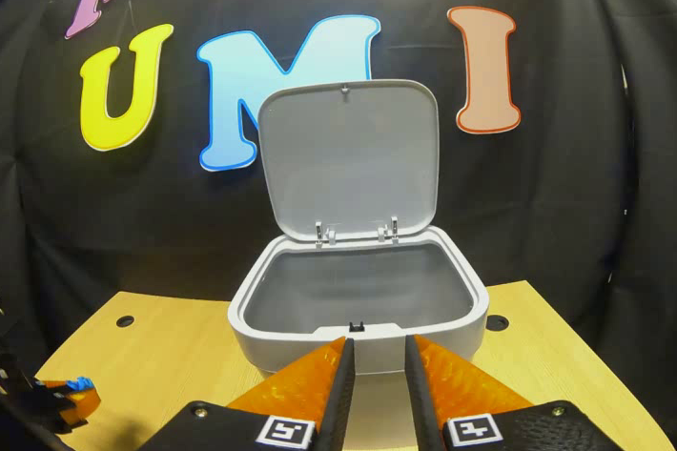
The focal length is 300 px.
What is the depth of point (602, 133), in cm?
51.9
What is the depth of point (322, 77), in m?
0.473
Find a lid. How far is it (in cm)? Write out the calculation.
Pixel: (348, 159)
Edges: (263, 167), (439, 154)
Apparent size = sqrt((439 - 263)^2 + (167 - 154)^2) = 176 px
True size: about 19.2 cm
Distance from the camera = focal length * true size / apparent size = 300 * 19.2 / 176 = 32.7 cm
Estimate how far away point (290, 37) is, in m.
0.451
